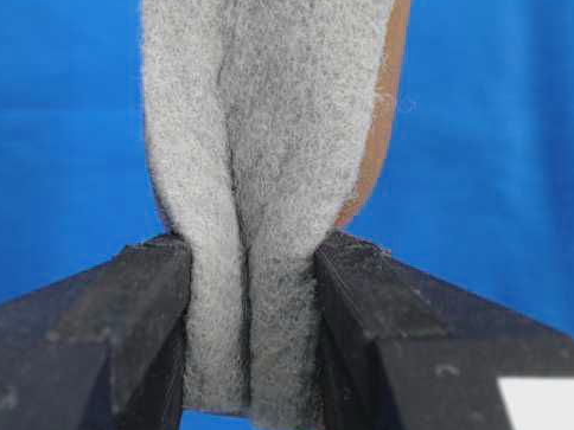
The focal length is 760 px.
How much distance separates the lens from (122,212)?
1.052ft

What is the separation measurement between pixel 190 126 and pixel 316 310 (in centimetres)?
4.1

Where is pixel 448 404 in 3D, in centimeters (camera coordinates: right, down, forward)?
(1.7, 1.9, 7.8)

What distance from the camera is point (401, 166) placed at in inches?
12.73

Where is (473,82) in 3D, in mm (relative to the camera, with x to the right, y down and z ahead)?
(81, -58, 334)

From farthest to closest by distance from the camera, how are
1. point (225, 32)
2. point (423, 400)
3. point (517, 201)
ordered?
point (517, 201) > point (225, 32) > point (423, 400)

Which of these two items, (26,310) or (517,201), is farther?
(517,201)

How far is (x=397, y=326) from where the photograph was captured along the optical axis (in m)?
0.099

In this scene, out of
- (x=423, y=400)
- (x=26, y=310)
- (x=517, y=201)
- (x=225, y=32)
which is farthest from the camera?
(x=517, y=201)

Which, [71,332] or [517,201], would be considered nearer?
[71,332]

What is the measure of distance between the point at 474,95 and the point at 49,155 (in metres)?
0.188

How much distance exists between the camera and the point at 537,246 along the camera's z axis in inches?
12.37

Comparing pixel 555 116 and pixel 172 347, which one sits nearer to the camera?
pixel 172 347

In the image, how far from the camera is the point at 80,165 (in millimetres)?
327

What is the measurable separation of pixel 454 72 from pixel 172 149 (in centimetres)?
22.8

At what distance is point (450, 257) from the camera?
0.313m

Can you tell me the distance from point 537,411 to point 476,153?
0.847 feet

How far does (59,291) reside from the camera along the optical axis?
0.111m

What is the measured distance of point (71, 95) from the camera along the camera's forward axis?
1.106ft

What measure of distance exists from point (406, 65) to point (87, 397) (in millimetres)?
282

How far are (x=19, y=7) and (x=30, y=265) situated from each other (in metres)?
0.126

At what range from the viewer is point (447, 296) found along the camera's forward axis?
11.1cm

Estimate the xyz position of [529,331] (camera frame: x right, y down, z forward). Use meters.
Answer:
(0.030, 0.015, 0.096)
